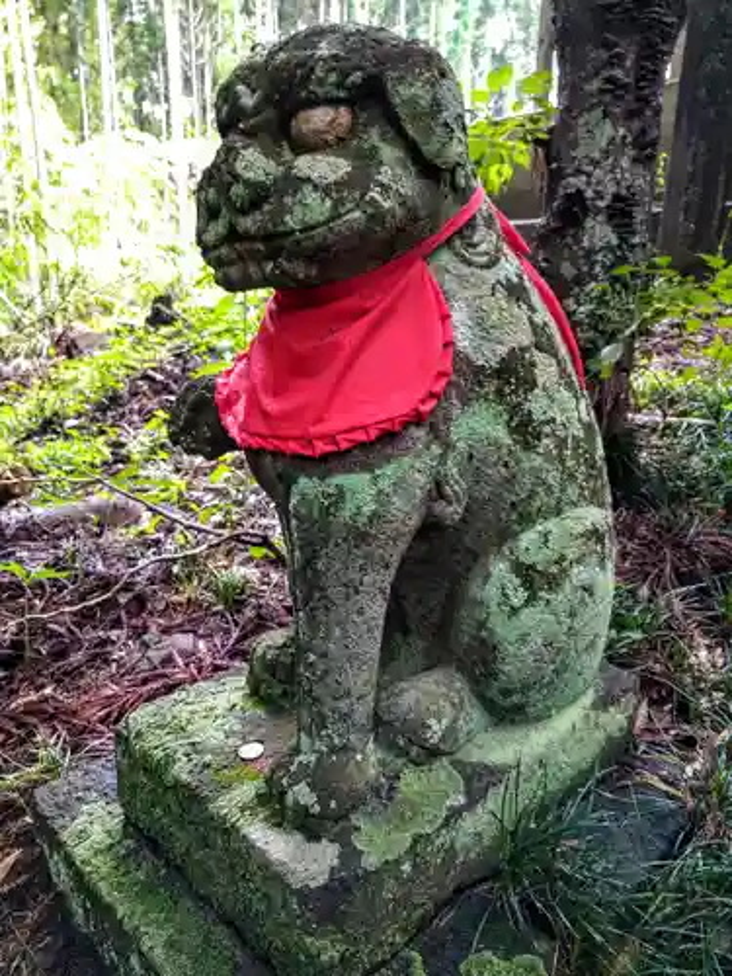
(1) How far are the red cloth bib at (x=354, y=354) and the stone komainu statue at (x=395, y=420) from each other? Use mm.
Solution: 65
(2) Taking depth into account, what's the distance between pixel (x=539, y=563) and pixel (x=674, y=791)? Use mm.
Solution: 339
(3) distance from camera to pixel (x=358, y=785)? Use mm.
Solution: 1185
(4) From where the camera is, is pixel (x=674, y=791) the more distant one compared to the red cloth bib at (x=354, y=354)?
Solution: yes
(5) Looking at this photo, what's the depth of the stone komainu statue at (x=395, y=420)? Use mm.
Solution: 1112
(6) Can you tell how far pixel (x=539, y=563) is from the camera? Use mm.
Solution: 1232
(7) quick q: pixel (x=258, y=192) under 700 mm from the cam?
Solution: no
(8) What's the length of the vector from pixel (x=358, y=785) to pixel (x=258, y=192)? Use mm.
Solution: 516
